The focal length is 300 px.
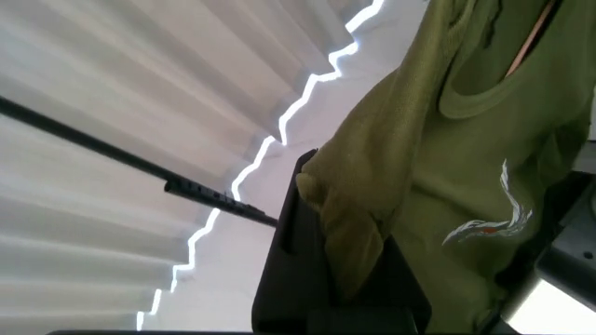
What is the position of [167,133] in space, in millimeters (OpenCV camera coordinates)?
(-534, -144, 1238)

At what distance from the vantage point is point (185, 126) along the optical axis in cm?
126.5

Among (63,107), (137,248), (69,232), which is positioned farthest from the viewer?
(137,248)

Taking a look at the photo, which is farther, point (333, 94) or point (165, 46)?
point (333, 94)

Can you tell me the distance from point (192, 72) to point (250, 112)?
0.322 metres

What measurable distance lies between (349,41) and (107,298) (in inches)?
66.43

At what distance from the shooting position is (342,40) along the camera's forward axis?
1.456 m

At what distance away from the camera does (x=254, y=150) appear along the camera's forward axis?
1534mm

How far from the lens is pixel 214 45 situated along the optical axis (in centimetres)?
116.8

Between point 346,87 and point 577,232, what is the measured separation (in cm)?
122.6

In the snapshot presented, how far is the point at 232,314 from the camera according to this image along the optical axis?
131.4 centimetres

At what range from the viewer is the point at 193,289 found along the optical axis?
1.496 meters

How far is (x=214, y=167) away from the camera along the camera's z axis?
4.807ft

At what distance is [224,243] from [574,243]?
139.4 centimetres

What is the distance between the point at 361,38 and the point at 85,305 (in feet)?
5.893

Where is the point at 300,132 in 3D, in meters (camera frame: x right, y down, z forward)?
(0.017, -0.174, 1.470)

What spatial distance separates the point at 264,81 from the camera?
1.376 meters

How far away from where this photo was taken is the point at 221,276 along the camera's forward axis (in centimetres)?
142.4

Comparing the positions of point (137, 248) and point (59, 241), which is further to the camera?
point (137, 248)

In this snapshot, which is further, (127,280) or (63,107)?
(127,280)

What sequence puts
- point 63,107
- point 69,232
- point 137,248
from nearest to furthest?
point 63,107 → point 69,232 → point 137,248

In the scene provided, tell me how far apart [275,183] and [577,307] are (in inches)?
49.50

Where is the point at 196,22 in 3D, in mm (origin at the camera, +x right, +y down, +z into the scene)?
(-367, -531, 1090)
